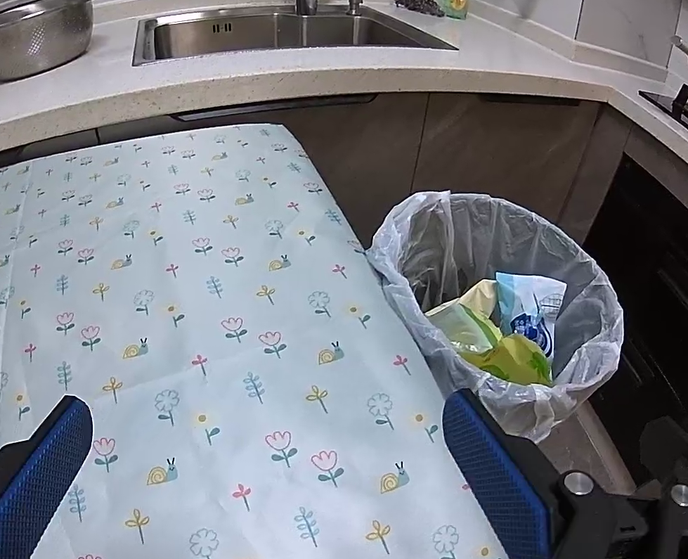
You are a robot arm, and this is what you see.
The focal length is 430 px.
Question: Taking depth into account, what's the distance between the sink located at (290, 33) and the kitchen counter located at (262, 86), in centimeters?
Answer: 51.2

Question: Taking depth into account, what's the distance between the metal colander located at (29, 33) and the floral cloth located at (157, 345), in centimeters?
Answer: 59.6

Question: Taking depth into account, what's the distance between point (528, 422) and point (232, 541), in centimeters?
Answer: 22.5

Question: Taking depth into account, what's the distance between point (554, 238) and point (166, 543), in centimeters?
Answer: 45.4

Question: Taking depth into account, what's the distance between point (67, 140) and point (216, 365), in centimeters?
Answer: 41.8

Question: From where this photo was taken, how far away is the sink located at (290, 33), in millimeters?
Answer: 917

